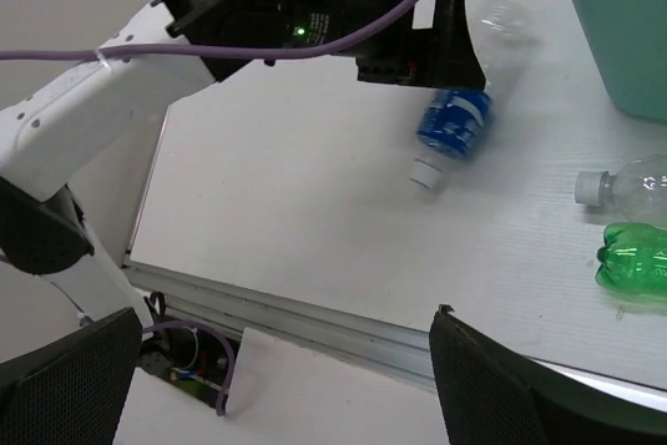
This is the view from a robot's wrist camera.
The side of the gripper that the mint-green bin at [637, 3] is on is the right.
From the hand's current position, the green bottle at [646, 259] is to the right.
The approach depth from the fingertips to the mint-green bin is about 0.240 m.
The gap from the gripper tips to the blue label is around 0.438 m.
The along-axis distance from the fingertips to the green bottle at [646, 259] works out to 0.171 m.
